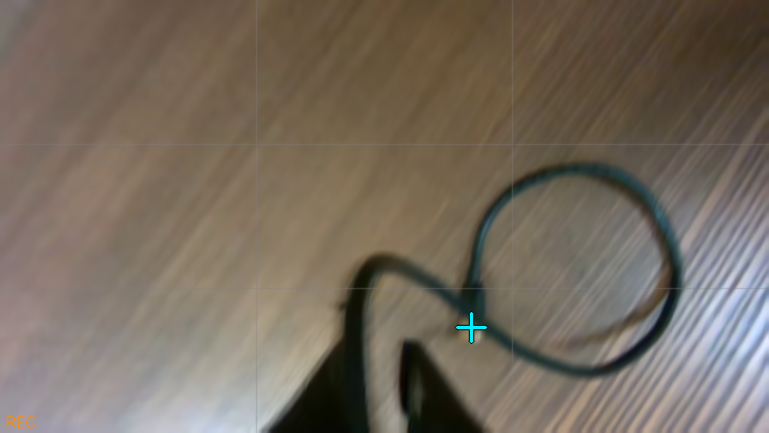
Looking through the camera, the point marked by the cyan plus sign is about 22.8 cm away.
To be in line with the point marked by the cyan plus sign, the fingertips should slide 5.3 cm to the right.
